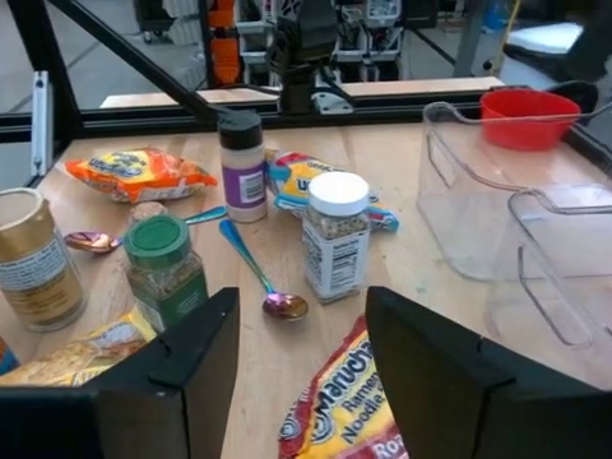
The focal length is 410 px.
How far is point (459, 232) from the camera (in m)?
0.38
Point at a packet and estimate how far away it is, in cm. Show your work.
Pixel: (142, 174)
Edges: (82, 180), (201, 169)
Apparent size = √((201 - 82)² + (180 - 169)²) = 120 px
True size ≈ 14.1 cm
Distance from the camera = focal length × true size / apparent size = 410 × 14.1 / 120 = 48.2 cm
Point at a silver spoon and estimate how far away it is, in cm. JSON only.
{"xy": [283, 305], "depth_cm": 34.0}
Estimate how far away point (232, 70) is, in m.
2.50
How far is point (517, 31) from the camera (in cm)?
185.4
